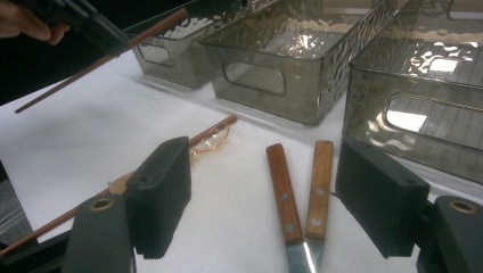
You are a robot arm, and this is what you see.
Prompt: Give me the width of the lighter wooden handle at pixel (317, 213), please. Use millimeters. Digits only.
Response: 13

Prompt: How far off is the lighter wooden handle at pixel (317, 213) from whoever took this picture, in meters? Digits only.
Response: 0.175

